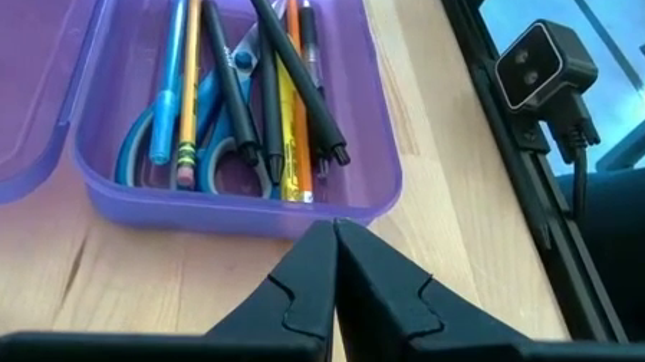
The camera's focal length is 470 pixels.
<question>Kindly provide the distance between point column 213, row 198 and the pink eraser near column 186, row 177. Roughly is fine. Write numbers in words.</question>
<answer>One inch.</answer>
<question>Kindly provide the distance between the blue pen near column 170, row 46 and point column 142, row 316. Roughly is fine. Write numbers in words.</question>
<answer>Six inches.</answer>
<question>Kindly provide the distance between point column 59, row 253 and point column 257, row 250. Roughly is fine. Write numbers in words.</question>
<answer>Three inches.</answer>
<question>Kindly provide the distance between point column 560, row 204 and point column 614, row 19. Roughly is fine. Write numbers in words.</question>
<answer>One hundred nineteen inches.</answer>
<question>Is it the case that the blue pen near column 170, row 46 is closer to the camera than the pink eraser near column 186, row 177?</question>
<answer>No.</answer>
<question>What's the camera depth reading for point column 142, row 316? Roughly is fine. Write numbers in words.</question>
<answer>Seven inches.</answer>
